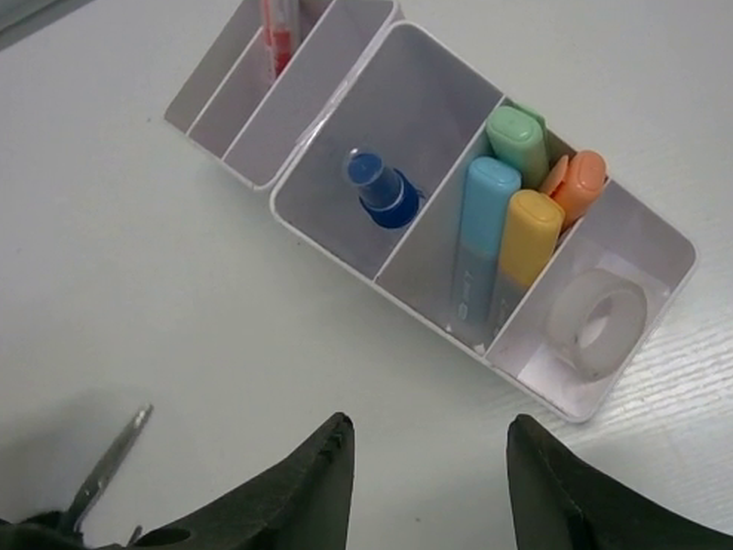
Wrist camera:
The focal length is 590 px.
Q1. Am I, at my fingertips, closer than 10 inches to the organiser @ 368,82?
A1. Yes

